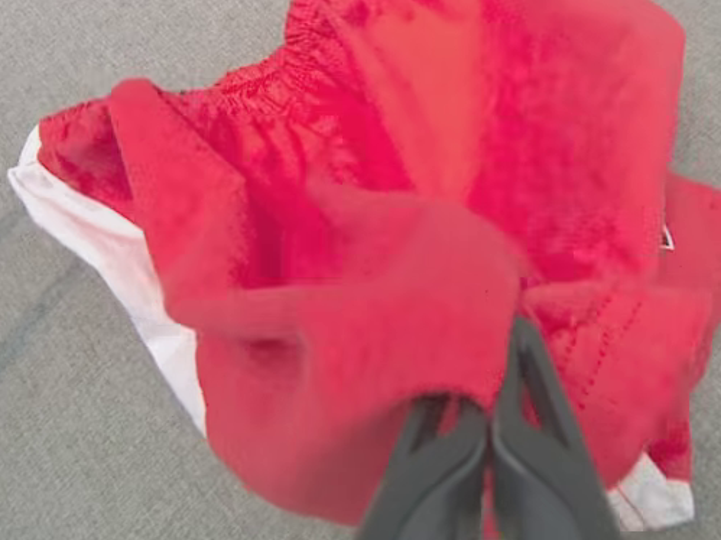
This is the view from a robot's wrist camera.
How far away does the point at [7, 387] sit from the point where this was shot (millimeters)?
307 millimeters
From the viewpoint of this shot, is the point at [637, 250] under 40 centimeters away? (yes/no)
yes
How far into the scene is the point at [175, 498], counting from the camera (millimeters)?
261 millimeters
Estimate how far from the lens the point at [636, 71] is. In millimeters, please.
216 millimeters
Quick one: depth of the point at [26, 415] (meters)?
0.299 meters
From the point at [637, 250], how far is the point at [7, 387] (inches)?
9.8 inches
